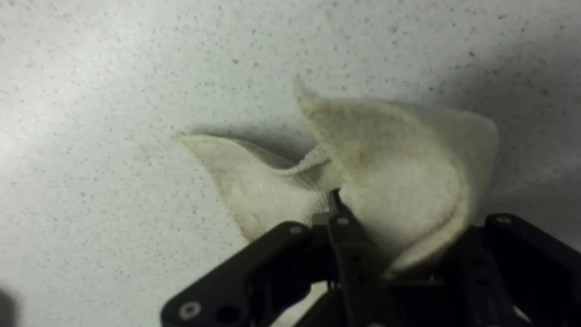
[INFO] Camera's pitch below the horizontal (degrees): 63
